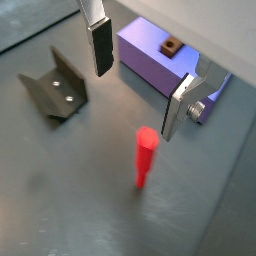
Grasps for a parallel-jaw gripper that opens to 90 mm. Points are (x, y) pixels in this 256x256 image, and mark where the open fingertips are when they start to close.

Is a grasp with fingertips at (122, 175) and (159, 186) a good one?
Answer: No

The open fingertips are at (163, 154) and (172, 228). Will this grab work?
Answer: No

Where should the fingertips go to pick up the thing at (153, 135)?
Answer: [[127, 150], [162, 160]]

